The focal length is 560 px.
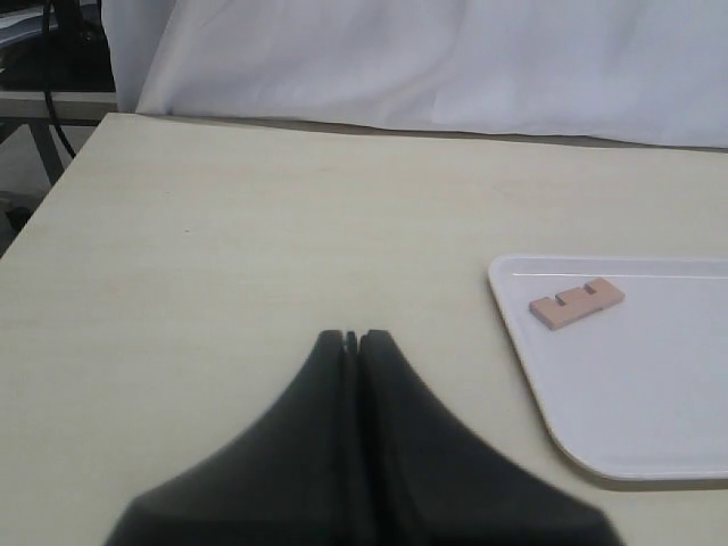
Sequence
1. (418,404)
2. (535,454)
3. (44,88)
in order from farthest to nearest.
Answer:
1. (44,88)
2. (535,454)
3. (418,404)

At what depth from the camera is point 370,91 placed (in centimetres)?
62.3

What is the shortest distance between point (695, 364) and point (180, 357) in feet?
1.092

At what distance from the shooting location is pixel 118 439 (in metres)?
0.305

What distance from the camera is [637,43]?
0.592 m

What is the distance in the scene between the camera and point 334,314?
39.6 centimetres

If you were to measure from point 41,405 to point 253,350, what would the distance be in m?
0.122

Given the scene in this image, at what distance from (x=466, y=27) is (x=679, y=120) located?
0.877ft

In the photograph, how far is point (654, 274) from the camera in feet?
1.466

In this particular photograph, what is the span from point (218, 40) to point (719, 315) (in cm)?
52.5

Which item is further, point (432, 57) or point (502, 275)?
point (432, 57)

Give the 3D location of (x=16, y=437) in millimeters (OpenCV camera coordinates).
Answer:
(-187, 102, 306)

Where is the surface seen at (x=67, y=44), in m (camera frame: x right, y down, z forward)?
(-0.397, -0.274, 0.763)

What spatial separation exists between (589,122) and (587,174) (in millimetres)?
82

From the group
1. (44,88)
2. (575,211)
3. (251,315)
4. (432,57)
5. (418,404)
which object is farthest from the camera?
(44,88)

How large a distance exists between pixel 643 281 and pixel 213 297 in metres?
0.329

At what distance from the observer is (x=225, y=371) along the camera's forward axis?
34.9 cm

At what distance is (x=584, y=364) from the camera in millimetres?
361

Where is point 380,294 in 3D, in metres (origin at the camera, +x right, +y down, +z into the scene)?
(0.014, 0.035, 0.417)

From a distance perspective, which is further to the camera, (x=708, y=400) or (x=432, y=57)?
(x=432, y=57)

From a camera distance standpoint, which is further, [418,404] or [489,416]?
[489,416]

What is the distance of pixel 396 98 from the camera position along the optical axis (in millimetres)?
626

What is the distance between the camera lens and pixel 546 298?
0.404 metres
